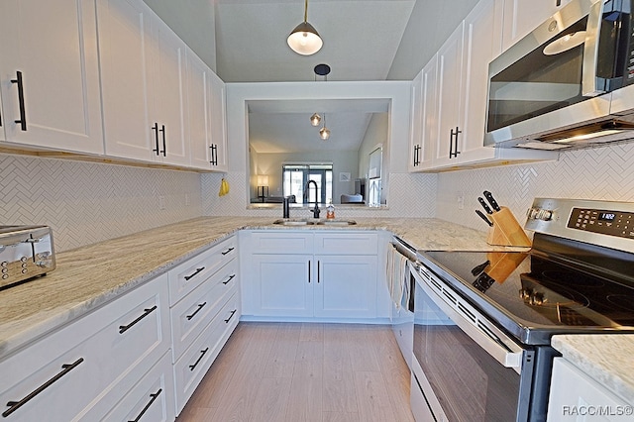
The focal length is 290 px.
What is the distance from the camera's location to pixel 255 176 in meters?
9.66

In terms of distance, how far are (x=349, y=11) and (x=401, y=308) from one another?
3411 mm

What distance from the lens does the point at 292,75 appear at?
4.39 meters

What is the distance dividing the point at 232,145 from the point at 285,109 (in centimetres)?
74

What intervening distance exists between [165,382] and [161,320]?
0.97 feet

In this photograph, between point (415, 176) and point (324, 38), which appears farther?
point (324, 38)

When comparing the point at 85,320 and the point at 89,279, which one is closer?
the point at 85,320

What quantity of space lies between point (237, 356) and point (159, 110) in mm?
1764

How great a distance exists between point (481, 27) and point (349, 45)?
269 centimetres

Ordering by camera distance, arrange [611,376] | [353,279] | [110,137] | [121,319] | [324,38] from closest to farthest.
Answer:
[611,376] → [121,319] → [110,137] → [353,279] → [324,38]

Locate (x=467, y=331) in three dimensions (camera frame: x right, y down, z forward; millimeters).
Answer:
(475, 381, 921)

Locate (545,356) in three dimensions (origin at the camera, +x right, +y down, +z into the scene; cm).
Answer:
(53, 34, 68)

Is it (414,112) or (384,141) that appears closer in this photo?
(414,112)

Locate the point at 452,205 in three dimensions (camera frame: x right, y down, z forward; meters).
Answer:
(1.24, -0.05, 2.67)

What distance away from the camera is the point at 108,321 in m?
0.96

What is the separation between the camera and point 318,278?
2533mm

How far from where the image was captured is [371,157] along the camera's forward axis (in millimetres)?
6859

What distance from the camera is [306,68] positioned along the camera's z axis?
4.25 m

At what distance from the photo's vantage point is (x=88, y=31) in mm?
1250

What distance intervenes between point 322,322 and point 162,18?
9.43 feet

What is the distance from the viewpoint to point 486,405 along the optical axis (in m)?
0.87

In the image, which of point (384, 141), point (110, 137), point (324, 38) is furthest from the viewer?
point (384, 141)

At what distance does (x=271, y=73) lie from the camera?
438 centimetres
